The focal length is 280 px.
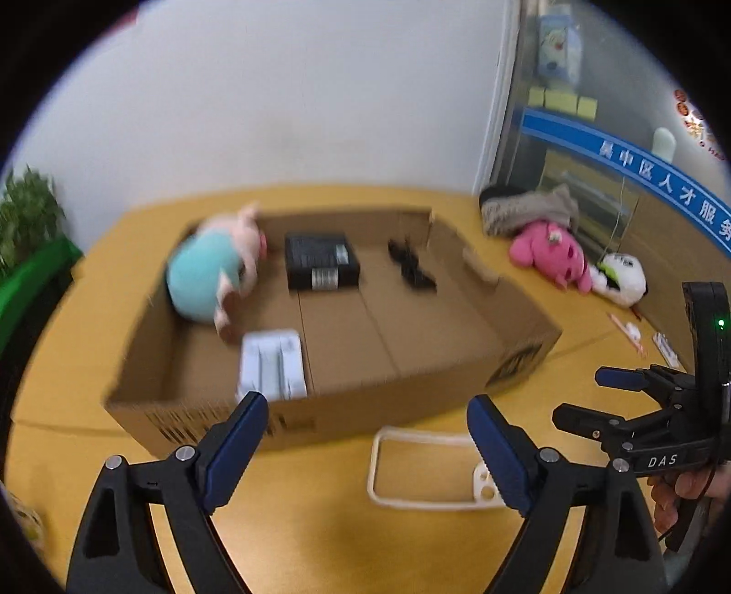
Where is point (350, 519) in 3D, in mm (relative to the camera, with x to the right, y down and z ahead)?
(-14, 164, 184)

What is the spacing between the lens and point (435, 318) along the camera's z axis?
14.88 inches

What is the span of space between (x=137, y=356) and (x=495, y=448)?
28.1 centimetres

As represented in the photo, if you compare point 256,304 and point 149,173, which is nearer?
point 256,304

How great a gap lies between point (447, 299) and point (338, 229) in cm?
21.9

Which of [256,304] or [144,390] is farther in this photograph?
[256,304]

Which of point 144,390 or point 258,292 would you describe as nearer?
point 144,390

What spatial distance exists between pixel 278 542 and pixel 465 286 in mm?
419

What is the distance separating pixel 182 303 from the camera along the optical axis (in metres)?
0.266

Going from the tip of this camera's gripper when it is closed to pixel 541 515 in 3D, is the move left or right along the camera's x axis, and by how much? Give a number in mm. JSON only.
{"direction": "right", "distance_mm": 43}

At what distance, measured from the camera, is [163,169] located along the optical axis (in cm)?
62.1

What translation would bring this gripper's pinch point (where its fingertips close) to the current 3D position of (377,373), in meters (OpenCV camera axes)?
(0.011, 0.026, 0.167)

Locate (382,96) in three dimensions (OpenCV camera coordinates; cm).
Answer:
(4.6, -69.7, 68.6)

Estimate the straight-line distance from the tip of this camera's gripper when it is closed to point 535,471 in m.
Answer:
0.085

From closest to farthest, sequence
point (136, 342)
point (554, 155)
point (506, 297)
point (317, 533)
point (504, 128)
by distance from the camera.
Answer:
1. point (317, 533)
2. point (136, 342)
3. point (506, 297)
4. point (554, 155)
5. point (504, 128)

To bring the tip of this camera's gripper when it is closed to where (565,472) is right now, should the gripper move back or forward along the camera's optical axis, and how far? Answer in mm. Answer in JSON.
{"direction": "back", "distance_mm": 74}

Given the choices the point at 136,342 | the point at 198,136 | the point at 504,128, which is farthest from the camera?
the point at 504,128

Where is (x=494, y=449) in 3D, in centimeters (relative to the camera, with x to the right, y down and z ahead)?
(4.3, 4.5, 8.1)

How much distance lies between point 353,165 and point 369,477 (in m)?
0.892

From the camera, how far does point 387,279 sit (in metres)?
0.435

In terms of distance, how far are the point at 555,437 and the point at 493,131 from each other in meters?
1.072

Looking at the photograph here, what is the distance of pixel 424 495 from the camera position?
205mm

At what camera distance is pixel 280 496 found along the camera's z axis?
19.1 centimetres

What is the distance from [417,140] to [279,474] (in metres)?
0.997

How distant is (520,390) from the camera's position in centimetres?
30.8

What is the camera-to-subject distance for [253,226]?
1.155 ft

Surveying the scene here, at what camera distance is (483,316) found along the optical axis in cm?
39.3
